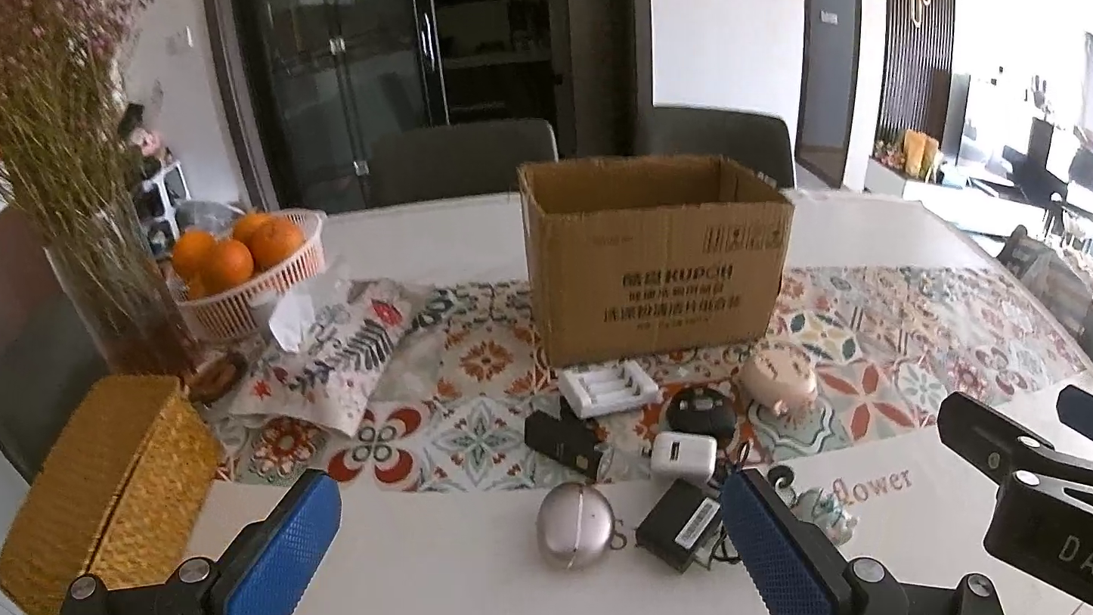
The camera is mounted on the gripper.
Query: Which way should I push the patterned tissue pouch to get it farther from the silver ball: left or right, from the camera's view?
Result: left
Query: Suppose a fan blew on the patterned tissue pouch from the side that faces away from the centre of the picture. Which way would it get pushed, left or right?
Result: right
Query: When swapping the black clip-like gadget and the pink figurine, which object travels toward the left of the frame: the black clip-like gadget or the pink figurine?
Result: the pink figurine
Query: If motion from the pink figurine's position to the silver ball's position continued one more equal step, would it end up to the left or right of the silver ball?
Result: left
